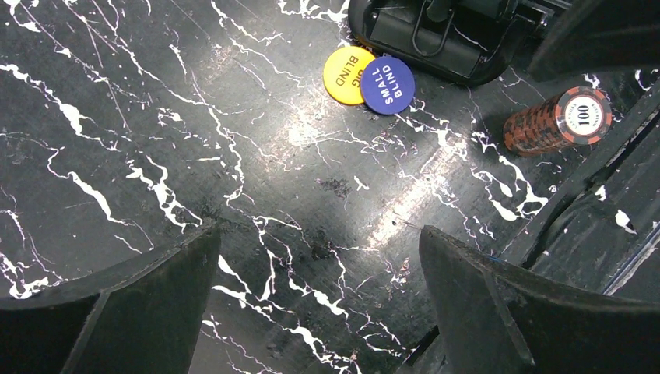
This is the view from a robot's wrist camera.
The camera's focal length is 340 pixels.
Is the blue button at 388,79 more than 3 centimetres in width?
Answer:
yep
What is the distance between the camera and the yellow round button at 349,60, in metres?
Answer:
about 0.281 metres
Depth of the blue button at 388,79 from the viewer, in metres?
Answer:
about 0.279 metres
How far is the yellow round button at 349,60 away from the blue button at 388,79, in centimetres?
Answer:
about 3.6 centimetres
